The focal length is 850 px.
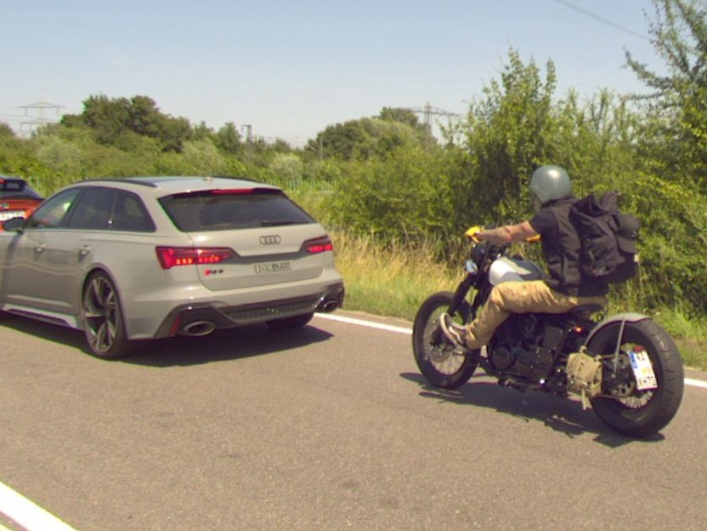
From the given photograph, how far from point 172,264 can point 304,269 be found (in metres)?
1.10

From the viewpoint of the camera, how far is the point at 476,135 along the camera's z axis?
1958cm

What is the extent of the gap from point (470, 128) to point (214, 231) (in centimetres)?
1288

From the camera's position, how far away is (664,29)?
9.61 meters

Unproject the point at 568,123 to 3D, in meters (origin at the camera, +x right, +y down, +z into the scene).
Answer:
(4.71, -2.99, 18.00)

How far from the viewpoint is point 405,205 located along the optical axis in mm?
21463

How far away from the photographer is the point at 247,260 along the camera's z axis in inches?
284

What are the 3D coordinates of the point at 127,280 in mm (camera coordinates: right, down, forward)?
(-1723, 93, 7098)

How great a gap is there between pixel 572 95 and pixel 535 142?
149 cm

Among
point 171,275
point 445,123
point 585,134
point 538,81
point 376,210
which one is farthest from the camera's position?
point 376,210

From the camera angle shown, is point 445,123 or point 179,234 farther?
point 445,123

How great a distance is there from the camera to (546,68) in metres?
19.0

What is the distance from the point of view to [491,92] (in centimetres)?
1907

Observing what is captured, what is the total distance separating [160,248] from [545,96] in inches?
527

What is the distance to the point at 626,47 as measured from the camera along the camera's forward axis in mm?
10062

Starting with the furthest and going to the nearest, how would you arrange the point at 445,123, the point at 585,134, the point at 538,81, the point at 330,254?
the point at 445,123
the point at 538,81
the point at 585,134
the point at 330,254

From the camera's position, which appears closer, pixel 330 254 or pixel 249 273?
pixel 249 273

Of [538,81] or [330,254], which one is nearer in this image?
[330,254]

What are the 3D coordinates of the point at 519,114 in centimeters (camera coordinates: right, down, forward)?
(376, -330, 1875)

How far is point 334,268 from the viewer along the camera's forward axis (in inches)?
304

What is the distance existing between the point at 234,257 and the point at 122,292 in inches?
34.6

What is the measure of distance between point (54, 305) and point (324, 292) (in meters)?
2.61

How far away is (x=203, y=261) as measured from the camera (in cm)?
694
